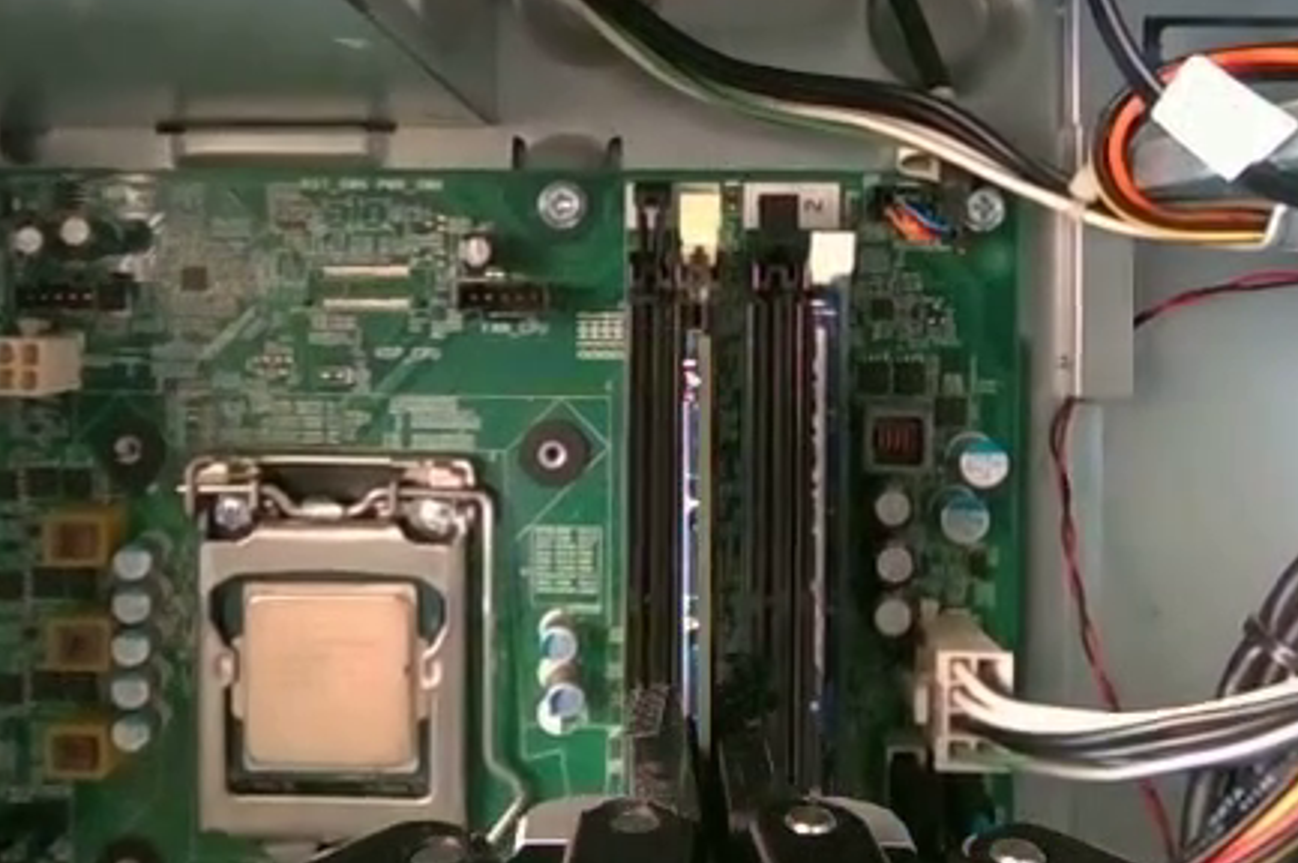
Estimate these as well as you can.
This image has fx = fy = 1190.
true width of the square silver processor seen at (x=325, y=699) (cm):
3.0
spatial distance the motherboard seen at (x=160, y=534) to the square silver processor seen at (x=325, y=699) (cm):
4.1
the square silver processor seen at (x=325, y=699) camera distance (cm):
20.2
